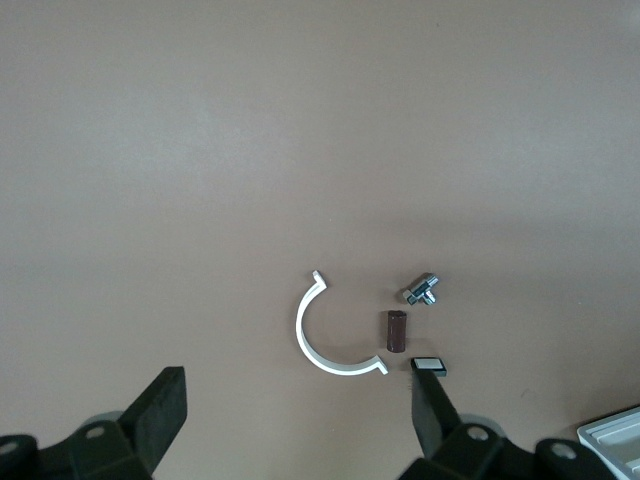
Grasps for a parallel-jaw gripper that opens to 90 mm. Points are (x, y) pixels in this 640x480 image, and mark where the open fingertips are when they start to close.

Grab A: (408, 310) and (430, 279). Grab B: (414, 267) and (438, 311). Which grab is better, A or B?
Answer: B

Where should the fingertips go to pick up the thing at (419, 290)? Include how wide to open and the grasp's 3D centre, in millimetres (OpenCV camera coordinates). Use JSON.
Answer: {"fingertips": [[412, 277], [434, 305]], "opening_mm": 60, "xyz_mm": [159, 76, 615]}

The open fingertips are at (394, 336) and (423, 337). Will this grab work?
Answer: No

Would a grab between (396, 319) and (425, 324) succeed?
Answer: No

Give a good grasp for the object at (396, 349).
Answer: [[380, 330], [409, 330]]

